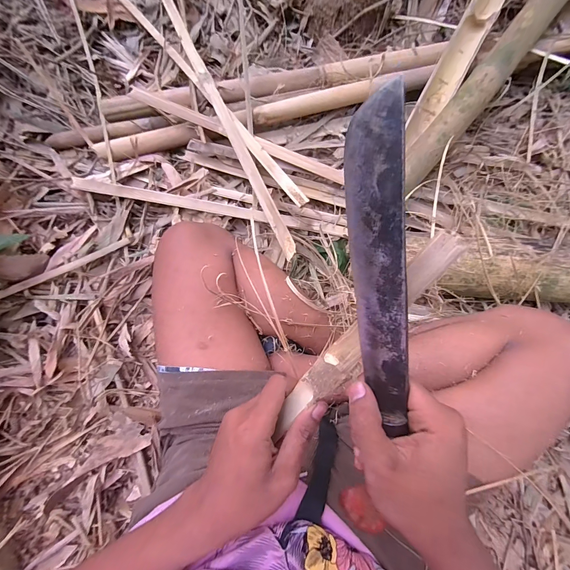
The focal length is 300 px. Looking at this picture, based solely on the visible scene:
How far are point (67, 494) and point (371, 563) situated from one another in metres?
0.450

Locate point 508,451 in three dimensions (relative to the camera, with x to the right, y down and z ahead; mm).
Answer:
(261, 195, 327)

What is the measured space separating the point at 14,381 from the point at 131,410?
0.187m

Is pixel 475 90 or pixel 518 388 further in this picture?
pixel 475 90

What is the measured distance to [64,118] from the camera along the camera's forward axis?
817 mm

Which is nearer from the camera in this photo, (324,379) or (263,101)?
(324,379)

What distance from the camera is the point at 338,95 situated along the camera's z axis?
27.80 inches

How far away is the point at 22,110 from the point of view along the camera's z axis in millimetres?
795

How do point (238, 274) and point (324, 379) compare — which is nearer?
point (324, 379)

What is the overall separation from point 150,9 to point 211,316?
0.958 m

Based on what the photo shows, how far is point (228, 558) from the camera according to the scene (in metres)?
0.268

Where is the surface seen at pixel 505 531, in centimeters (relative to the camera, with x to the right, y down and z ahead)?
(34.5, 38.4, 43.2)

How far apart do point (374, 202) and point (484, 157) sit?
2.120 feet

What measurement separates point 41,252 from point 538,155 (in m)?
1.038

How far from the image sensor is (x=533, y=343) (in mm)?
343

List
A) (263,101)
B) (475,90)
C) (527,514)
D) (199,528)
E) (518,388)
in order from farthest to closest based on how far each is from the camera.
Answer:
(263,101), (475,90), (527,514), (518,388), (199,528)

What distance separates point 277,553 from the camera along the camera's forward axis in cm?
27.3

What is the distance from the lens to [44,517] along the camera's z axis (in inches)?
17.58

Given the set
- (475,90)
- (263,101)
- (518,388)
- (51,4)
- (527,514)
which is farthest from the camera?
(51,4)

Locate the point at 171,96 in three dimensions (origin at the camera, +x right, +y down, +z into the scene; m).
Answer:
(-0.263, -0.444, 0.764)

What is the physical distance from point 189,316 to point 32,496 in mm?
360

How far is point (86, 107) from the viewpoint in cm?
83.4

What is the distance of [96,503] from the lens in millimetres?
457
